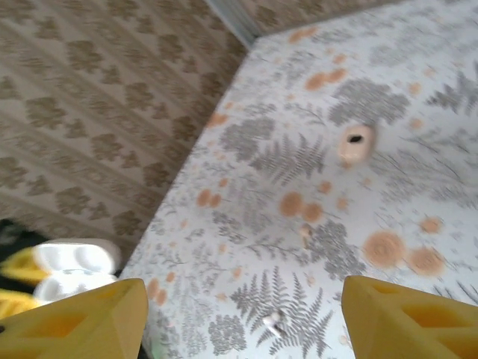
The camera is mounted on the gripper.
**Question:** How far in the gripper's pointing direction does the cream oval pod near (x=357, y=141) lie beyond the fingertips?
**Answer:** The cream oval pod near (x=357, y=141): 0.292 metres.

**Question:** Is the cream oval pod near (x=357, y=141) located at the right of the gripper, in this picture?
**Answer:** Yes

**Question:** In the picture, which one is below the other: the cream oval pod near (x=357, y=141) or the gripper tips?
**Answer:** In the picture, the gripper tips are below the cream oval pod near (x=357, y=141).

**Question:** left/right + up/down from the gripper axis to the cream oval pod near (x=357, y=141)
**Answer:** The gripper should go 0.152 metres right and 0.044 metres down.

